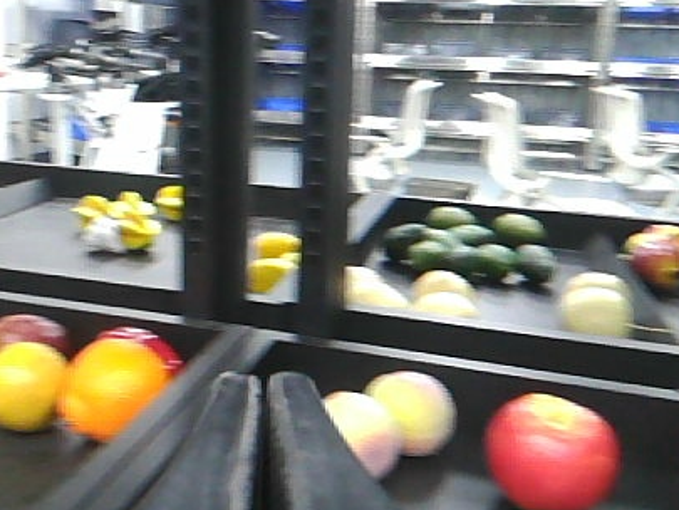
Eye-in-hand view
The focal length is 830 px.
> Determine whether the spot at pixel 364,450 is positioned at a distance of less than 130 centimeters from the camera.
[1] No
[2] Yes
[2] Yes
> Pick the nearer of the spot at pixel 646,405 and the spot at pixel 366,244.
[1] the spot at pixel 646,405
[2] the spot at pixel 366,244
[1] the spot at pixel 646,405
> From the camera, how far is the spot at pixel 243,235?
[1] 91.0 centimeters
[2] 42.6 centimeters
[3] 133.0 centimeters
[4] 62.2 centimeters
[1] 91.0 centimeters
